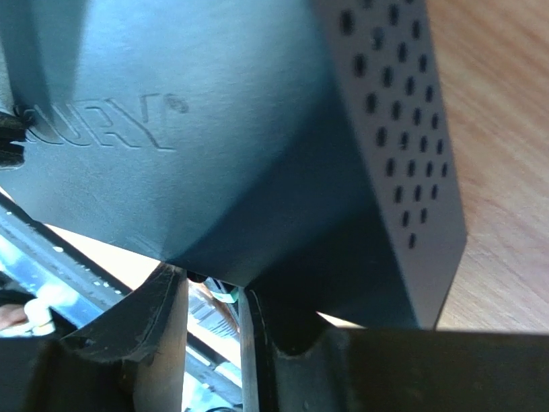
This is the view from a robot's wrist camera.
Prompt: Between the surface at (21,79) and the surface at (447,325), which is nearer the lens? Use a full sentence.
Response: Checking the surface at (447,325) against the surface at (21,79), the one with less depth is the surface at (21,79).

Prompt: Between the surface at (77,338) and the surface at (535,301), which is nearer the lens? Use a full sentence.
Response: Checking the surface at (535,301) against the surface at (77,338), the one with less depth is the surface at (77,338).

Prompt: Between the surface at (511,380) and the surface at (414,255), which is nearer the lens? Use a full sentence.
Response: Checking the surface at (414,255) against the surface at (511,380), the one with less depth is the surface at (511,380).

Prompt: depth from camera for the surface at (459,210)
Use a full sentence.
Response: The surface at (459,210) lies at roughly 7.8 centimeters from the camera.

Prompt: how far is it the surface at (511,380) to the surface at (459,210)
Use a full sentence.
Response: The vector from the surface at (511,380) to the surface at (459,210) has a length of 4.4 centimeters.

